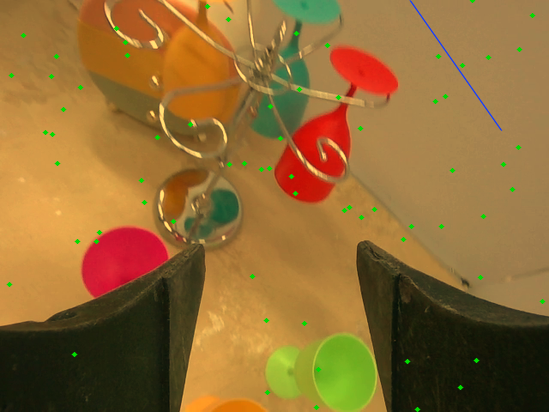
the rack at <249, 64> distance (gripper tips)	21 cm.
